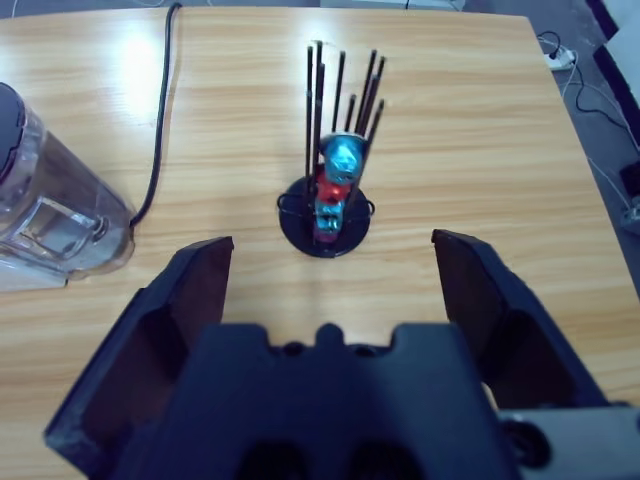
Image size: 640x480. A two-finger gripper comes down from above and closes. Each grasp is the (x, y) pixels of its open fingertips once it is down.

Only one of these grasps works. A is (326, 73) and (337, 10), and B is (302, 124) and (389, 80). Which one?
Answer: B

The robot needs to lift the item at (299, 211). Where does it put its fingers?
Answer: [[294, 120], [404, 101]]

